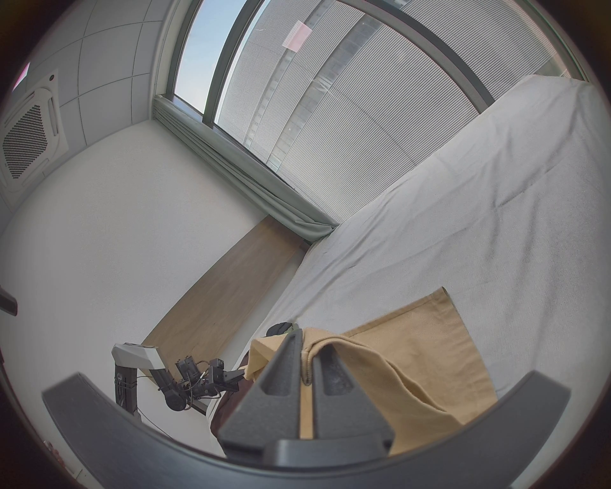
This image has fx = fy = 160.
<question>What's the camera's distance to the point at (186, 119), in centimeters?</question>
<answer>108.1 cm, roughly.</answer>
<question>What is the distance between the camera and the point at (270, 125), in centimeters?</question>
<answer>Estimated at 107.4 cm.</answer>
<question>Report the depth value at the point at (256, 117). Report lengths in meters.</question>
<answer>Looks like 1.070 m.</answer>
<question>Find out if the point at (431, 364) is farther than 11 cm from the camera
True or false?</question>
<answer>True</answer>
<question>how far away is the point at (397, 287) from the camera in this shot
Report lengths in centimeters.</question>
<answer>It's 34.0 cm away.</answer>
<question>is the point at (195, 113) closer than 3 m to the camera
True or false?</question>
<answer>True</answer>
